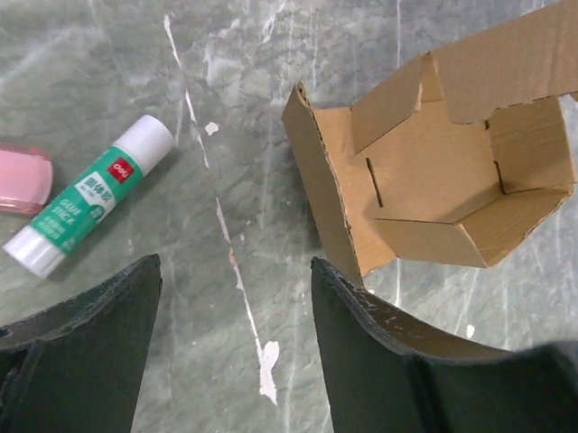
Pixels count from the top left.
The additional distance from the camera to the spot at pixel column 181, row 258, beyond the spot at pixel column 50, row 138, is 28 mm.
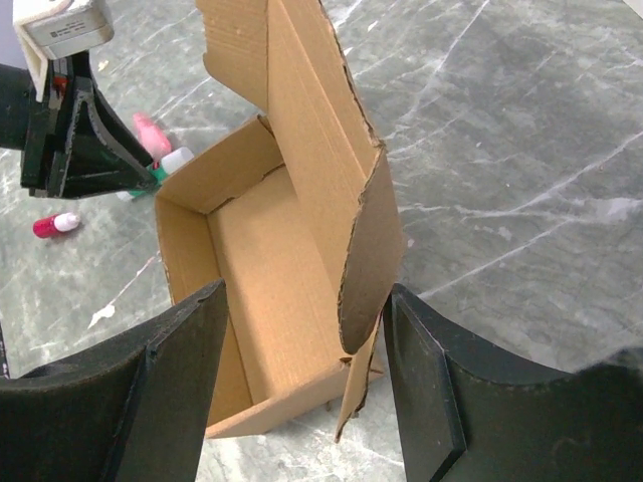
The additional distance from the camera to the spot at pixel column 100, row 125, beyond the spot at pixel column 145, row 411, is 237 mm.
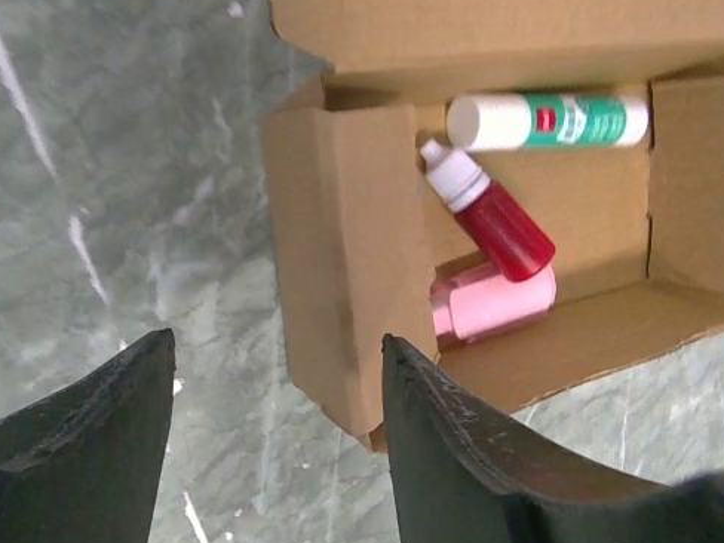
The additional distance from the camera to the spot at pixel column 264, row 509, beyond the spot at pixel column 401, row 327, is 46 mm.
